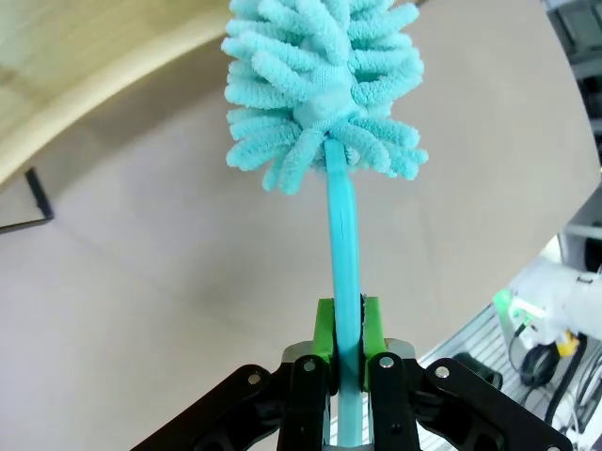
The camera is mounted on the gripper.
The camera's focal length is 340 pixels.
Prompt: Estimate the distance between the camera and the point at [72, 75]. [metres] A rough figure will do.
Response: 0.14 metres

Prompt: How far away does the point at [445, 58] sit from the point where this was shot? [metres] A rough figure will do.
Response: 0.36 metres

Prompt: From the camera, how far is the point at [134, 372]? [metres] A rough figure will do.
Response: 0.32 metres

